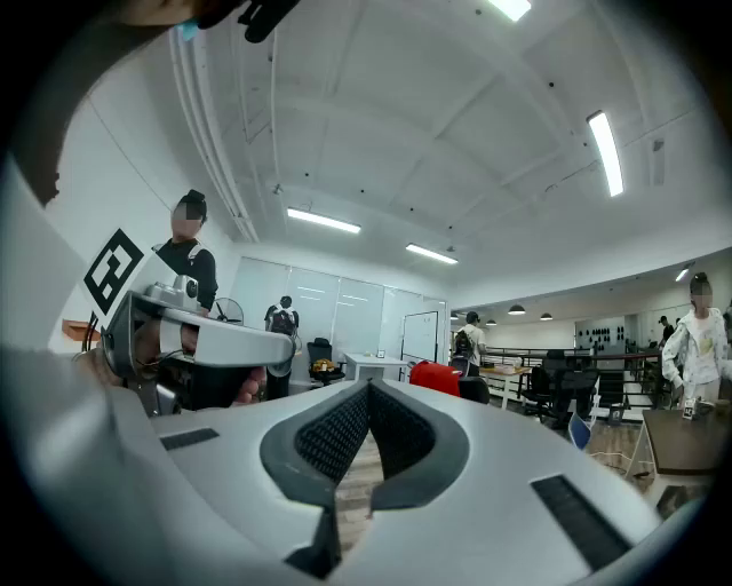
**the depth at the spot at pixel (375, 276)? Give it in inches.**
170.7

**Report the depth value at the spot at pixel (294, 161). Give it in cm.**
252.5

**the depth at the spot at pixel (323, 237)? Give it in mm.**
4040

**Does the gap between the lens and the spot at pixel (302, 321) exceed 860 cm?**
No

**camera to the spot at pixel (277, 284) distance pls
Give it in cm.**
350.8

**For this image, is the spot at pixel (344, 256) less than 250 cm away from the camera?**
No

